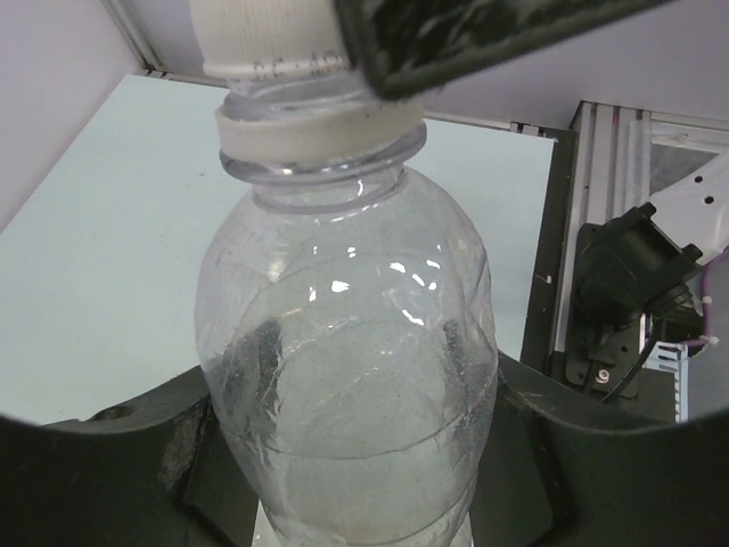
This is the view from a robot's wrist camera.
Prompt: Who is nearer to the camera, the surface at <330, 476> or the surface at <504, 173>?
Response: the surface at <330, 476>

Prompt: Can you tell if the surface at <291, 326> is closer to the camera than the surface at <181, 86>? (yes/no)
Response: yes

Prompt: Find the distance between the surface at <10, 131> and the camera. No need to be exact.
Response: approximately 24 inches

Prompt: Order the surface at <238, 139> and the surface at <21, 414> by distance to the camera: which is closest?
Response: the surface at <238, 139>

